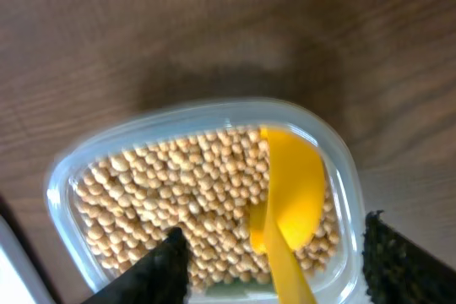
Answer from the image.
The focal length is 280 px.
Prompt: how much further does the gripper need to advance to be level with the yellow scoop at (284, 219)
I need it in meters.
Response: 0.035

